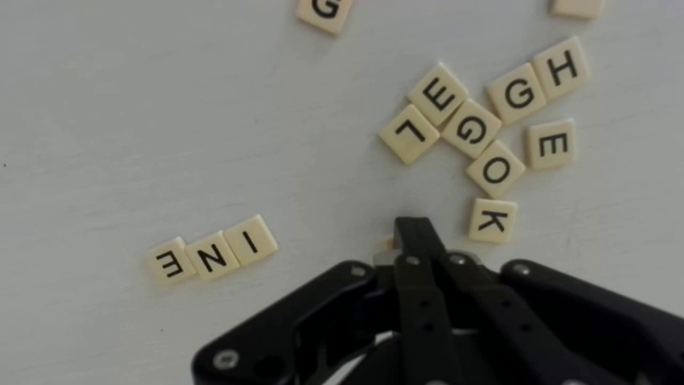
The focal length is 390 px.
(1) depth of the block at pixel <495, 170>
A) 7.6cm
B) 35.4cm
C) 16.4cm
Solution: C
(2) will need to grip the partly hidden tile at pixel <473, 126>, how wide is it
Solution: 1.9cm
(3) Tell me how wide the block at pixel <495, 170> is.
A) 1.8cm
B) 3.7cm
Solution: A
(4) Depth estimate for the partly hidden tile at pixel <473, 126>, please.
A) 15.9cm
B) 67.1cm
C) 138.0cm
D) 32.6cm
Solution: A
